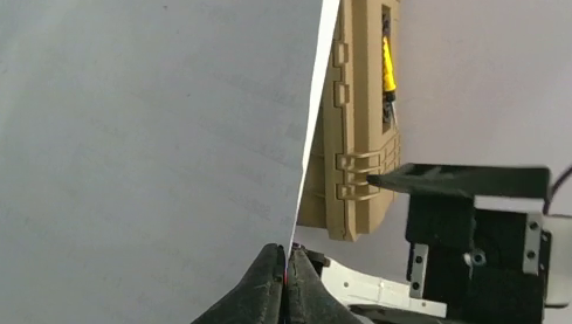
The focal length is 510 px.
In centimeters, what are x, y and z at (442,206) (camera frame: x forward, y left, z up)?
(37.0, -11.6, -3.3)

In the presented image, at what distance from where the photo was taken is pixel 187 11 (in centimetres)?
18.4

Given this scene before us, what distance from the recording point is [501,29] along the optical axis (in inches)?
30.50

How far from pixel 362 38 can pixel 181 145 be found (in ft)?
1.600

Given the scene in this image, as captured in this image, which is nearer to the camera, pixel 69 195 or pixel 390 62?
pixel 69 195

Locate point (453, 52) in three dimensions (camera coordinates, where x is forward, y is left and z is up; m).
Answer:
(0.807, -0.265, 0.174)

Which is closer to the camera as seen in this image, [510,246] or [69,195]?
[69,195]

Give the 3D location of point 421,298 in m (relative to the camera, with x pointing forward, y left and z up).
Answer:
(0.376, -0.103, -0.104)

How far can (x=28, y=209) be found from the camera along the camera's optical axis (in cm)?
19.9

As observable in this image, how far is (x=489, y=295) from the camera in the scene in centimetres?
35.0

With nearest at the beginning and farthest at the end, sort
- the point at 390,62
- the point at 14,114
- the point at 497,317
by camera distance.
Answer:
1. the point at 14,114
2. the point at 497,317
3. the point at 390,62

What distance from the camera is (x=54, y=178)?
0.647 feet

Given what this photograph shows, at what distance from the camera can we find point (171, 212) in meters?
0.175

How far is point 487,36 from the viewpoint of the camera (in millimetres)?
784

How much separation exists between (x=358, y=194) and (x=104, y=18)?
1.617 feet

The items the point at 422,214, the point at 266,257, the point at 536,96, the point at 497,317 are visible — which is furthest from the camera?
the point at 536,96

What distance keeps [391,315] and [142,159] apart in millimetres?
212

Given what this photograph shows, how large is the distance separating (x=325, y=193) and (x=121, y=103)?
495mm

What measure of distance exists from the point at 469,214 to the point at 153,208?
256 millimetres

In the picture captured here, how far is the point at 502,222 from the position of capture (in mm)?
364

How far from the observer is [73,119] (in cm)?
19.8

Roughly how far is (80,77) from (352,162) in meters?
0.475
